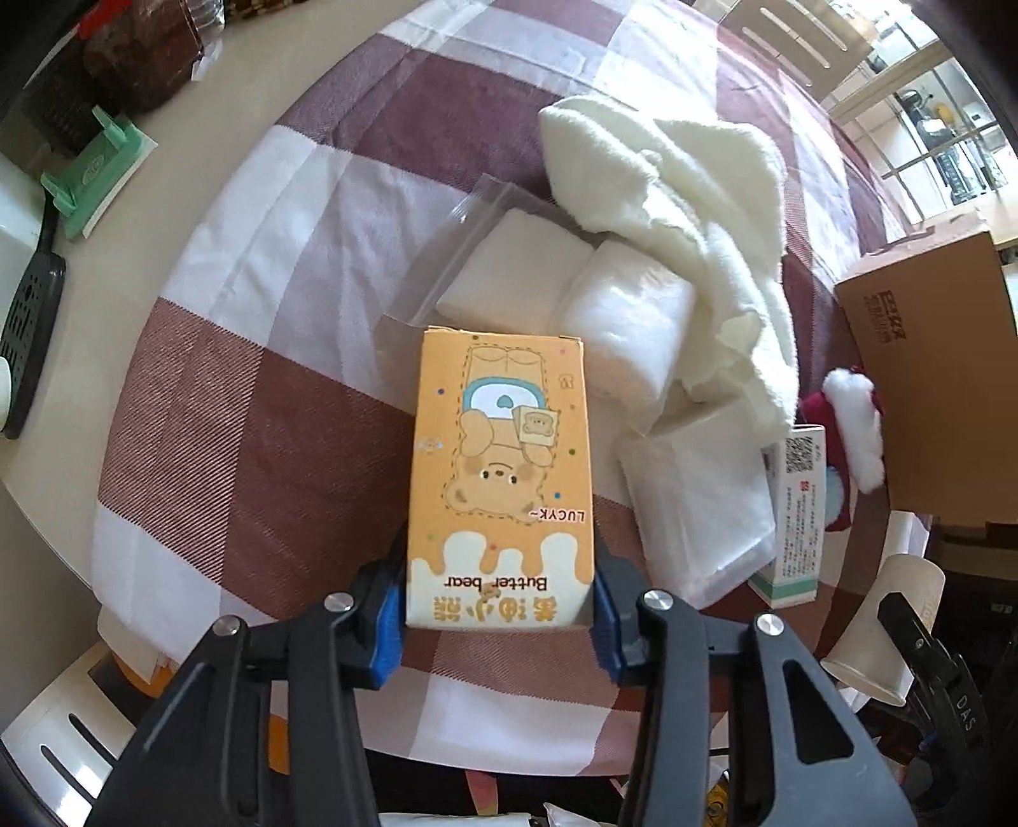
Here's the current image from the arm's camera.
Operator: Would getting the box near 500,544 to the white cloth near 510,285 involve moving it closer to the camera or farther from the camera? Return JSON.
Robot: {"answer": "farther"}
Operator: Hey, quick question: would the box near 500,544 be too wide for the gripper if the fingers open to 0.06 m? Return JSON.
Robot: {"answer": false}
Operator: On screen, relative to the white cloth near 510,285, is the box near 500,544 up or down? Return JSON.
Robot: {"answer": "down"}
